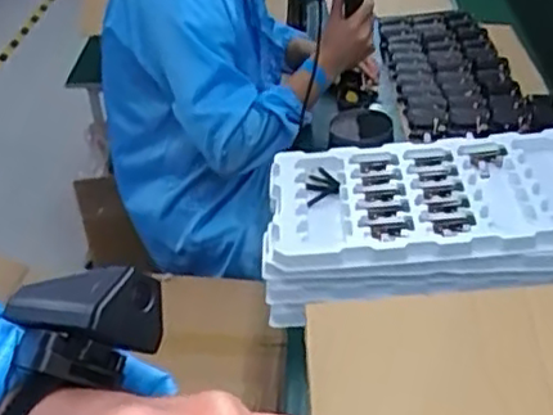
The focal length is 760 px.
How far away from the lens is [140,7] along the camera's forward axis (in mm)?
1383

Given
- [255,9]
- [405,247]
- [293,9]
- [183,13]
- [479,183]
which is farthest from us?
[293,9]

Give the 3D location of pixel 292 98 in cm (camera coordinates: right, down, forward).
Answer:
(2.9, -19.3, 134.5)

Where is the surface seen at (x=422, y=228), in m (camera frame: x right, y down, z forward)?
(0.180, 0.025, 0.924)

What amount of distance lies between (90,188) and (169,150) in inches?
27.73

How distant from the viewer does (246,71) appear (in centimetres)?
136.7

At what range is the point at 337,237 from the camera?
0.936 m

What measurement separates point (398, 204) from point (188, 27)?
0.546 metres

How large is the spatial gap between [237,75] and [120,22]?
0.251 metres

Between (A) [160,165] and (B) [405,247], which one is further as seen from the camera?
(A) [160,165]

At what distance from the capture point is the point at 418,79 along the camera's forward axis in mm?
1423

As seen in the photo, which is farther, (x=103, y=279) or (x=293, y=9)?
(x=293, y=9)

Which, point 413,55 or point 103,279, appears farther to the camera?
point 413,55

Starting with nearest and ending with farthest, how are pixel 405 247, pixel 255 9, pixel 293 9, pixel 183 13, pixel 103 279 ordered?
pixel 103 279 → pixel 405 247 → pixel 183 13 → pixel 255 9 → pixel 293 9

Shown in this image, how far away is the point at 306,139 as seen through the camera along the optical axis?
1396mm

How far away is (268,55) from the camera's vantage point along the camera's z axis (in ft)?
5.148

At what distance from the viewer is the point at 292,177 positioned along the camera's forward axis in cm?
106.0

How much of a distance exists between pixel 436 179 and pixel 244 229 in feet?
1.742

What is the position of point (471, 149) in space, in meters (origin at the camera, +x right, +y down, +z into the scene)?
(0.275, -0.082, 1.051)

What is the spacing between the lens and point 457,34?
60.86 inches

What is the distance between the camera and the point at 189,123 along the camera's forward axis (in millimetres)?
1389

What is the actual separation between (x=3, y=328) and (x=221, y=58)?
1.030 metres

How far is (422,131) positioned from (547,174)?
363mm
